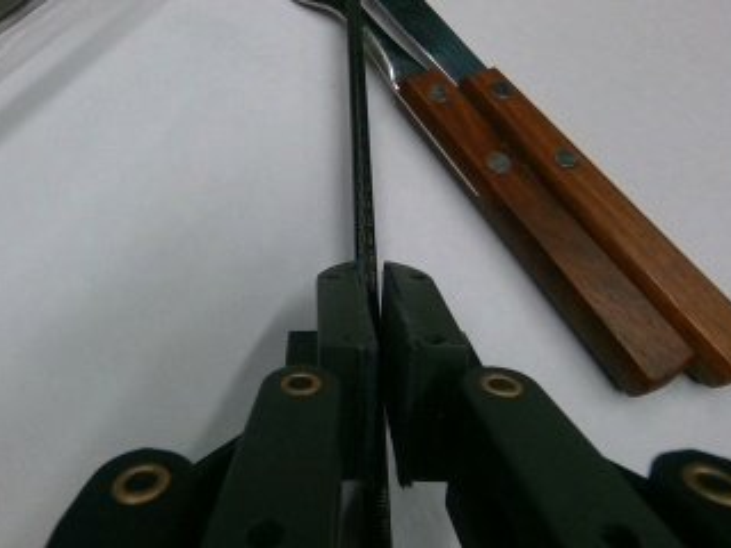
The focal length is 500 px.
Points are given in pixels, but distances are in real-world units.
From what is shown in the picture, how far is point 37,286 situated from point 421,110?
0.349 feet

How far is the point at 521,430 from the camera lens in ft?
0.204

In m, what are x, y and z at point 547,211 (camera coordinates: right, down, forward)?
(0.043, -0.015, 0.122)

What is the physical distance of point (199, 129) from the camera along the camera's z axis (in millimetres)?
135

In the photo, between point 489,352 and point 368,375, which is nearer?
point 368,375

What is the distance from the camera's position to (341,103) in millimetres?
145

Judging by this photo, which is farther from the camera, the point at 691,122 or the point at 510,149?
the point at 691,122

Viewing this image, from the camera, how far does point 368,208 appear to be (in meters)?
0.126

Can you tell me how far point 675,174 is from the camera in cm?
14.7

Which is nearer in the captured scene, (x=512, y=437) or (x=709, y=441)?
(x=512, y=437)

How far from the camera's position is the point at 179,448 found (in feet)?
0.319

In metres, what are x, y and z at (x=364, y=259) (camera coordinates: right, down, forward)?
(0.000, -0.003, 0.105)

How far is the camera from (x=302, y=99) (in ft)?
0.474

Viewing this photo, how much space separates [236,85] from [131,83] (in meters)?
0.031

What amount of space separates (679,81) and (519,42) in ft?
0.171

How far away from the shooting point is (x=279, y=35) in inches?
6.13

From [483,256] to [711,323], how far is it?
0.163ft

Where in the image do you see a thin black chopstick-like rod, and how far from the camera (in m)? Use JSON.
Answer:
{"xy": [362, 138], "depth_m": 0.135}
